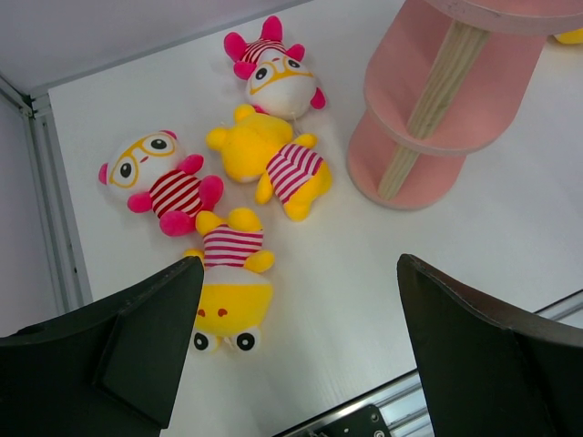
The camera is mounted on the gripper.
**To crop this photo so the pink-legged toy at (148, 175) is cut out but the smaller yellow toy at (260, 149) stays in, which side should be trimmed: left or right?**
Left.

**Was the camera aimed too far left to have the pink-legged toy at (148, 175) centred?**
No.

**Would nudging the smaller yellow toy at (260, 149) a little to the left in the camera's view make the gap between the smaller yellow toy at (260, 149) and the gripper larger or smaller?**
Larger.

